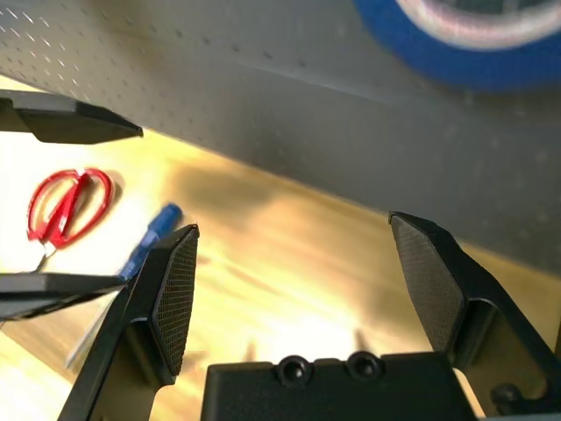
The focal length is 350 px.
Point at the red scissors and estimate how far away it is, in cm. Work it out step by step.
Position in the image: (51, 231)
Edge pixels: (27, 235), (106, 174)
Apparent span = sqrt((106 - 27)^2 + (235 - 174)^2) = 100 px
Real span: about 9.8 cm
Depth = focal length * real span / apparent span = 350 * 9.8 / 100 = 34.3 cm
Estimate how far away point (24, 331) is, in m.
0.304
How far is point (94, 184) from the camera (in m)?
0.379
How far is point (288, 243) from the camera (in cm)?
32.6
